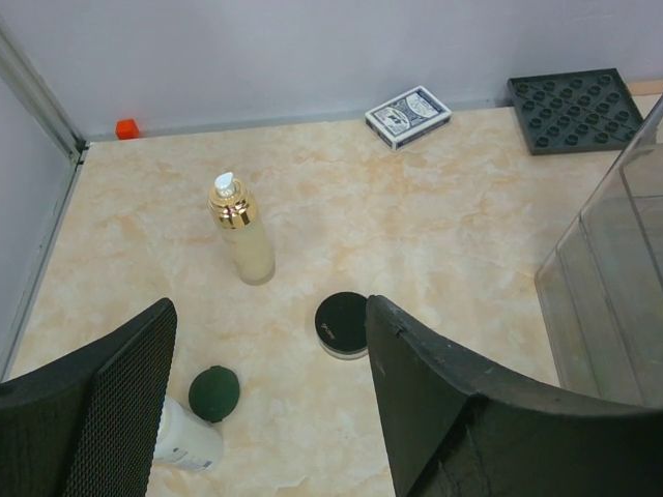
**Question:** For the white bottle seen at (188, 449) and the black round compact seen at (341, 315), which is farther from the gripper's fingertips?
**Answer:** The black round compact

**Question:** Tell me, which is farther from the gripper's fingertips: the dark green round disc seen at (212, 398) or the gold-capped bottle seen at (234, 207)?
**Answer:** The dark green round disc

